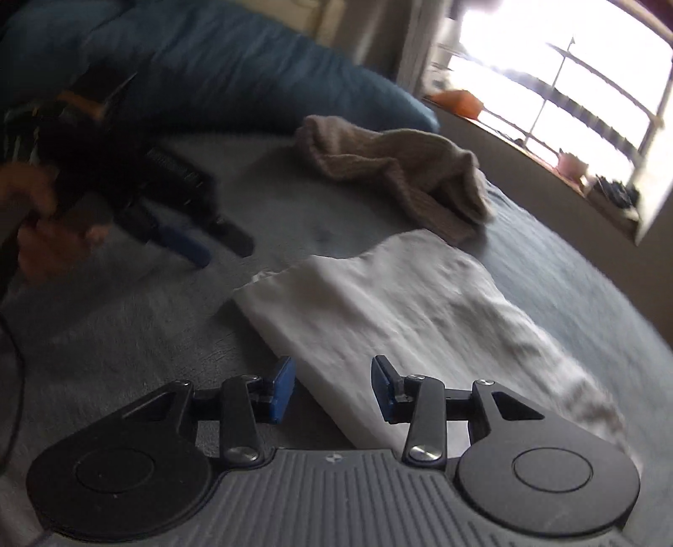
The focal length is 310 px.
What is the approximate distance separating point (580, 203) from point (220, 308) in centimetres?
162.7

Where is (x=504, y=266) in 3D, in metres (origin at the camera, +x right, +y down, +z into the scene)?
(0.280, -0.034, 0.452)

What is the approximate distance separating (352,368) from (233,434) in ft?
0.49

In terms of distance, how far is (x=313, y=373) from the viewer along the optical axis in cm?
20.1

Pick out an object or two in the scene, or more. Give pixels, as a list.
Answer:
- bright window (560, 93)

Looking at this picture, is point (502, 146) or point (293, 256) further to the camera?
point (502, 146)

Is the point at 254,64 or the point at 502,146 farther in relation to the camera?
the point at 502,146

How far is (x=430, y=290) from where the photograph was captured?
11.23 inches

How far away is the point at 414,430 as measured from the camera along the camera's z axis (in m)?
0.06

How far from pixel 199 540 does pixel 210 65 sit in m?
0.61

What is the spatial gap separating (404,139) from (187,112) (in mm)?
392

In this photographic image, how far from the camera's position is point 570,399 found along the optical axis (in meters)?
0.23

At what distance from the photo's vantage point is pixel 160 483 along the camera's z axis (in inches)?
1.69

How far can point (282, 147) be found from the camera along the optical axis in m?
0.54

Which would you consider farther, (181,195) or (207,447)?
(181,195)

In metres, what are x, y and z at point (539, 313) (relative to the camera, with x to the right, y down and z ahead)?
(0.299, 0.037, 0.380)

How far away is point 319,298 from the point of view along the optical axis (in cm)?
24.1

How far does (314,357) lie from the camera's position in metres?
0.21
